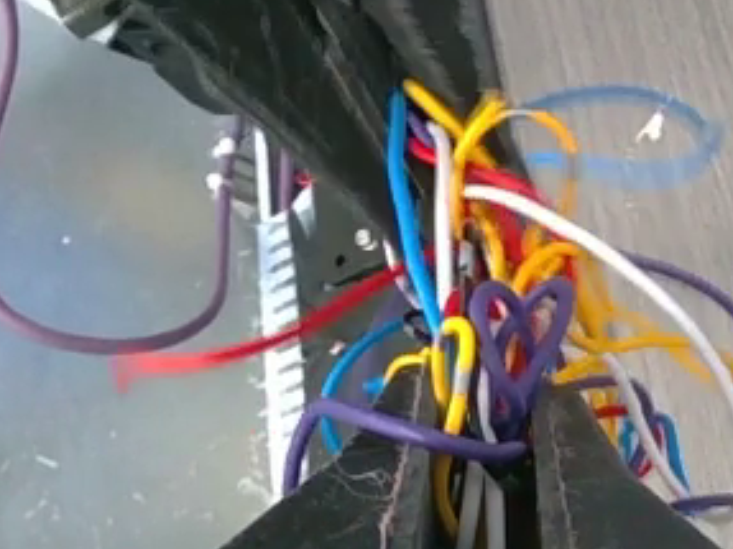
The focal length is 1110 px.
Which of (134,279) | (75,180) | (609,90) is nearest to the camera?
(609,90)

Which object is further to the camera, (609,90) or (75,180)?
(75,180)

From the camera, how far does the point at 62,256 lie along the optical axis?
2.348ft

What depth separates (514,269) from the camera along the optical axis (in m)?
0.153

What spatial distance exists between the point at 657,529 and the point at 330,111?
91mm

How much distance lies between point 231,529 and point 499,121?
41.9 centimetres

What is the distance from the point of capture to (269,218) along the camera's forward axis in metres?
0.589

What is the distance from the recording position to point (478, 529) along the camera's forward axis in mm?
116

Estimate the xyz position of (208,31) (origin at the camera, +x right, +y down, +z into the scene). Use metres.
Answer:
(-0.020, -0.032, 0.151)

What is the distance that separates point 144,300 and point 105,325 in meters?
0.035

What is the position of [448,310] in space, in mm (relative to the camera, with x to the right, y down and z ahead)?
(11, 5, 144)

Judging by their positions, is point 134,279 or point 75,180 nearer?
point 134,279

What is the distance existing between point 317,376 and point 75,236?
250 mm

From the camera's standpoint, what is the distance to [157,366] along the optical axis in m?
0.622

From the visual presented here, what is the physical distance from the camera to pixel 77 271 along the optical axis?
2.303 ft

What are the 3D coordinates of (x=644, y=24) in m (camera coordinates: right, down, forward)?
(0.119, -0.107, 0.459)

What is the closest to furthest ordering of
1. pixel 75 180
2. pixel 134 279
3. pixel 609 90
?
pixel 609 90
pixel 134 279
pixel 75 180

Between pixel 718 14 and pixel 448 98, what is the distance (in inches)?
12.28

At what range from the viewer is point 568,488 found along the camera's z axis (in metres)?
0.100

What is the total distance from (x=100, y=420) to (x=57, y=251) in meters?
0.131

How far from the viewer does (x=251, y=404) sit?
1.844 ft

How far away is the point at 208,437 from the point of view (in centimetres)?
57.8
